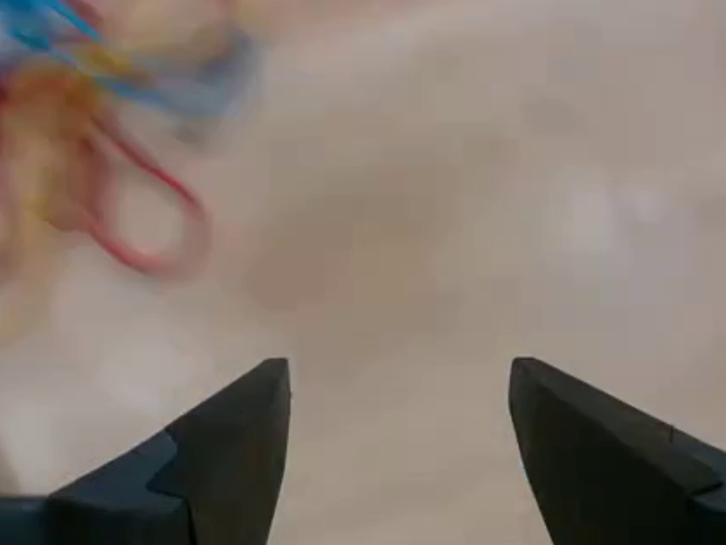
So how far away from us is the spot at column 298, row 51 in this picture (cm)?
17.9 cm

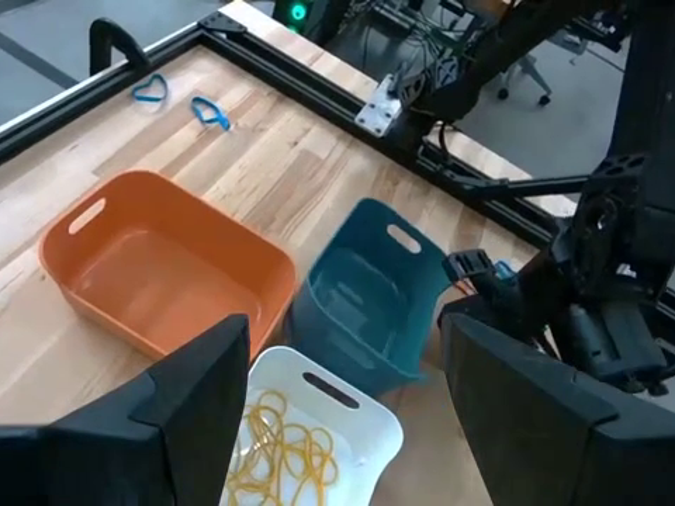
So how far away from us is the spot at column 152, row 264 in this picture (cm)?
47.0 cm

